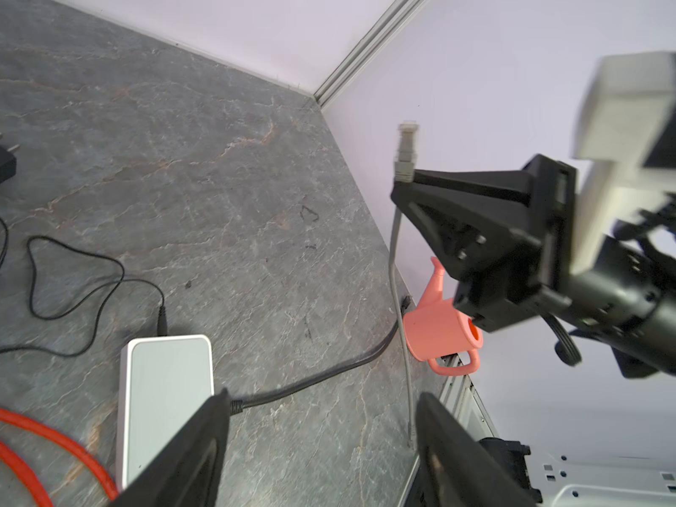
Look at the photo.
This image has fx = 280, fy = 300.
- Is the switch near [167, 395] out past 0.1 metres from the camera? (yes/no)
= yes
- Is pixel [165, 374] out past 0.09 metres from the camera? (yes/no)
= yes
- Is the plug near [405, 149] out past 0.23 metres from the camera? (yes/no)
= no
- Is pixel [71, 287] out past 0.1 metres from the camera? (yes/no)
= yes
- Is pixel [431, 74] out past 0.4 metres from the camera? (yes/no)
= yes
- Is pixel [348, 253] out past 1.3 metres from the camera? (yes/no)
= no
